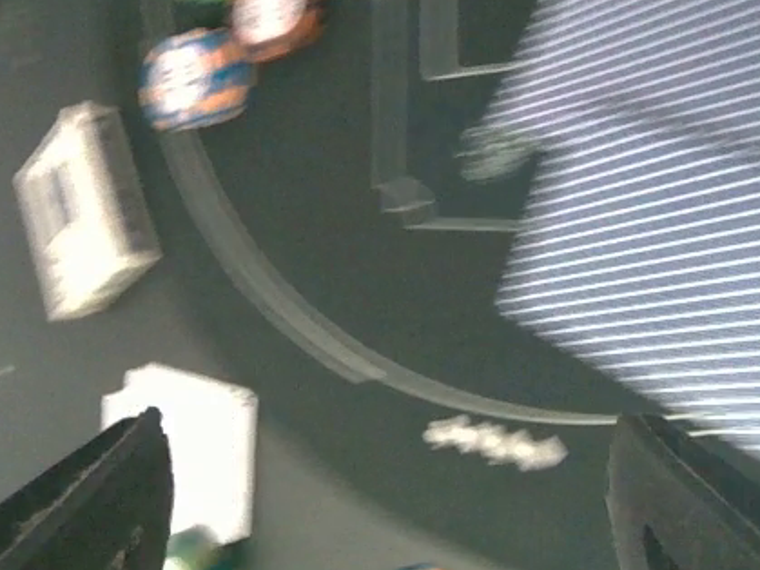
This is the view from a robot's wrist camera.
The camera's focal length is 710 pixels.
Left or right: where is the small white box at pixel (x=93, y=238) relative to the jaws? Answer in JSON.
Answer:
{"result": "left"}
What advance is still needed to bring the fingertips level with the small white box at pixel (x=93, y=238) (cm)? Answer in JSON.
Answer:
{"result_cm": 23.3}
